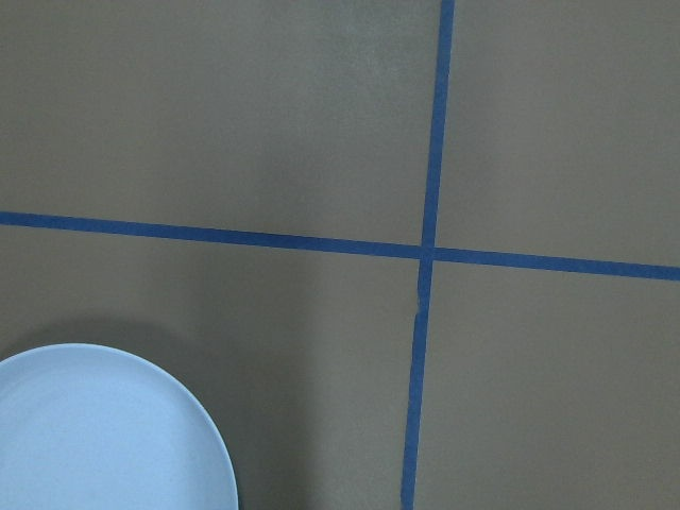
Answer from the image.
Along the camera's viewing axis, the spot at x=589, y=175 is 36.5 cm out.
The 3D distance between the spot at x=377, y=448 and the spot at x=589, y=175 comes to 25.6 cm.
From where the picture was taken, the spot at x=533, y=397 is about 36.1 cm away.
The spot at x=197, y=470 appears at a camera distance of 35.6 cm.
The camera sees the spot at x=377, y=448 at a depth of 36.2 cm.
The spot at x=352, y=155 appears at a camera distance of 36.9 cm.
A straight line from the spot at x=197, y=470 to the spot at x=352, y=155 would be 25.7 cm long.
